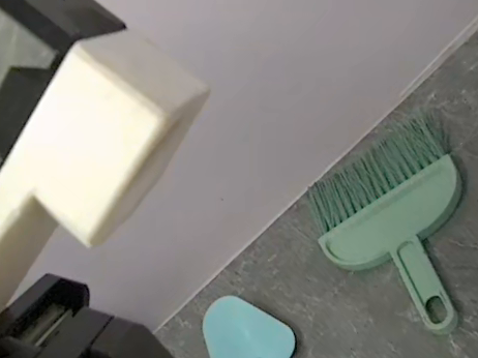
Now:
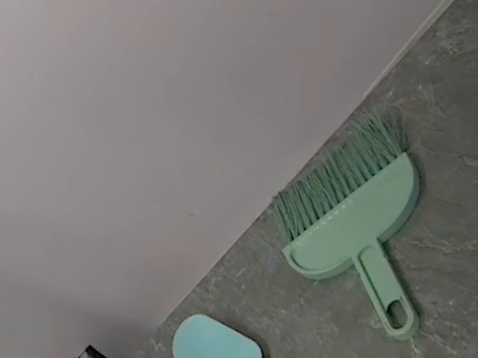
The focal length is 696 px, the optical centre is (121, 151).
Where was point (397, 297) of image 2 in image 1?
[437, 293]
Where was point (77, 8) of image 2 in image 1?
out of view
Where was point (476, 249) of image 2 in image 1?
out of view
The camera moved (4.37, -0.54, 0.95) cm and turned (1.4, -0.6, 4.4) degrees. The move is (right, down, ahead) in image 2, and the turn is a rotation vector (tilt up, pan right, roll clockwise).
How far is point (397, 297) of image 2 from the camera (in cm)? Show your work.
Match in image 1: (437, 293)
Lens distortion: small, but non-square pixels can throw off triangulation
Depth: about 45.5 cm
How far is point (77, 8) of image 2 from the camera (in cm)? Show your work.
Match in image 1: out of view, so can't triangulate
Depth: about 58.7 cm
